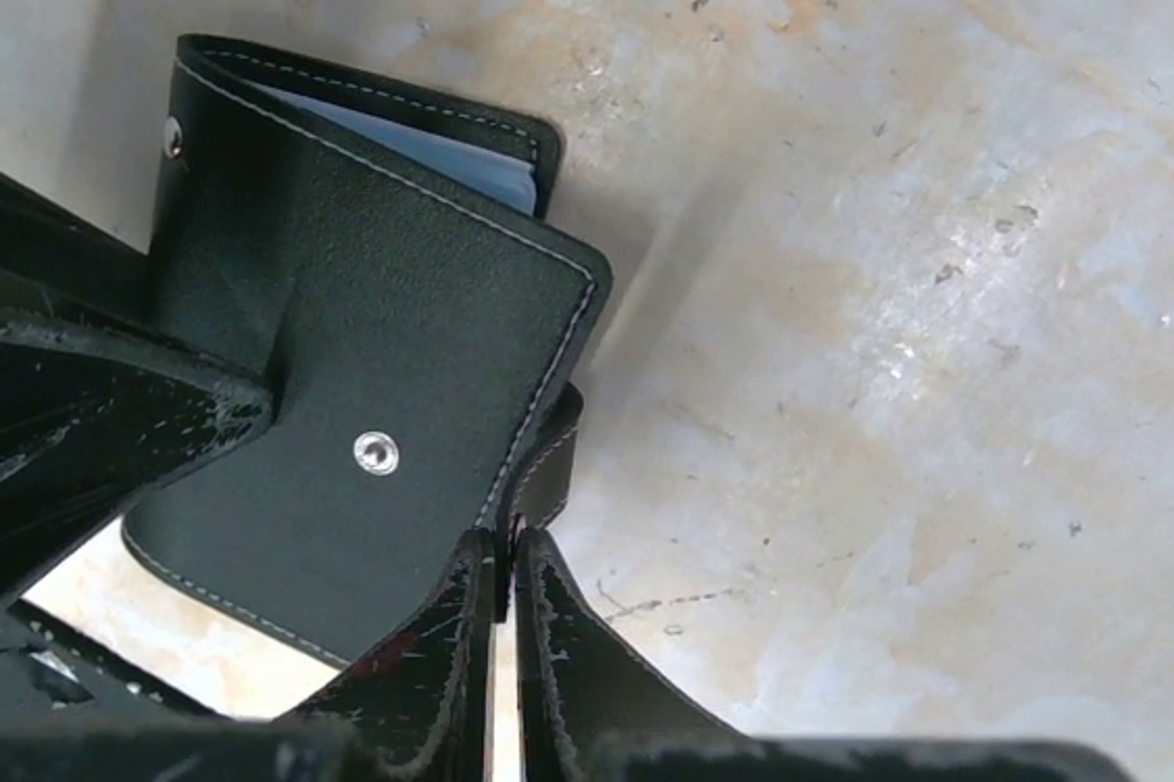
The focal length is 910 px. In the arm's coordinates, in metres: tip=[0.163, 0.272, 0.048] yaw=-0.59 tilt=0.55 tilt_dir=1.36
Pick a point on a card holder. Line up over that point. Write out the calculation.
Card holder: pixel (359, 272)
Spot straight below the gripper: (533, 496)
Gap right in the picture ≈ -0.029 m
Gap up in the picture ≈ 0.040 m
Picture right, in the arm's axes = (cos(yaw), sin(yaw)) = (cos(-0.59), sin(-0.59)) = (0.831, -0.556)
Picture up, in the arm's axes = (-sin(yaw), cos(yaw)) = (0.556, 0.831)
Move = gap right × picture right + gap up × picture up = -0.029 × (0.831, -0.556) + 0.040 × (0.556, 0.831) = (-0.002, 0.049) m
Target = tip + move = (0.163, 0.272) + (-0.002, 0.049) = (0.161, 0.321) m
Distance to move = √((-0.002)² + 0.049²) = 0.049 m
Lined up already (within 0.02 m)? 0.049 ≥ 0.02, so no
